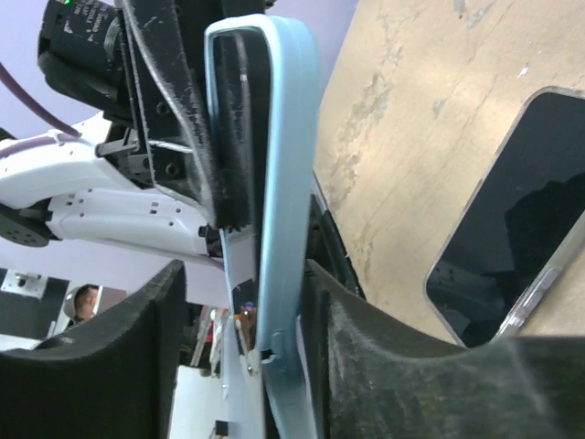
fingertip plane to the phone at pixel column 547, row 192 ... 6.0 centimeters
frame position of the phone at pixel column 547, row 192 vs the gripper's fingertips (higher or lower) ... higher
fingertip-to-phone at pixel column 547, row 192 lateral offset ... 15.9 centimeters right
